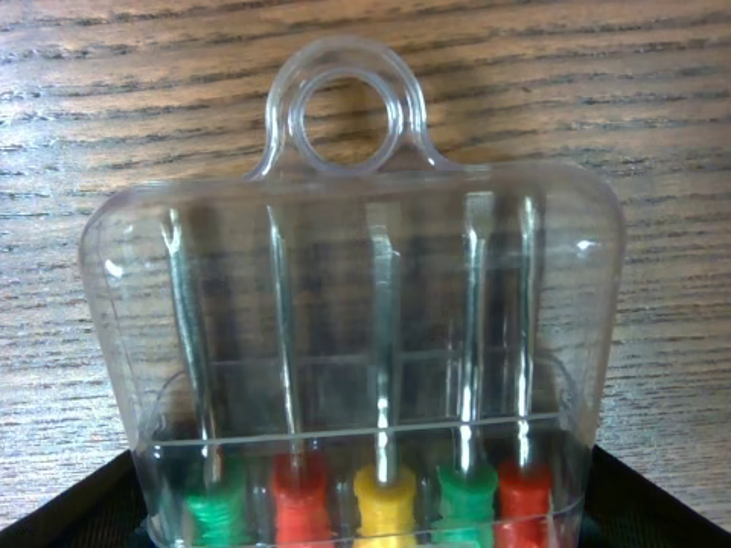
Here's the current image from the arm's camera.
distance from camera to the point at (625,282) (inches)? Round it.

4 inches

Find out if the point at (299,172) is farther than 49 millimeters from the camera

yes

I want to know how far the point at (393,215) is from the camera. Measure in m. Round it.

0.08 meters

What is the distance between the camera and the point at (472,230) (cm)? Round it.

8 centimeters

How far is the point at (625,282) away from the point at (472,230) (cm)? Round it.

3 centimeters

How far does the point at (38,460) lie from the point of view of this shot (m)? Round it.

0.10 meters

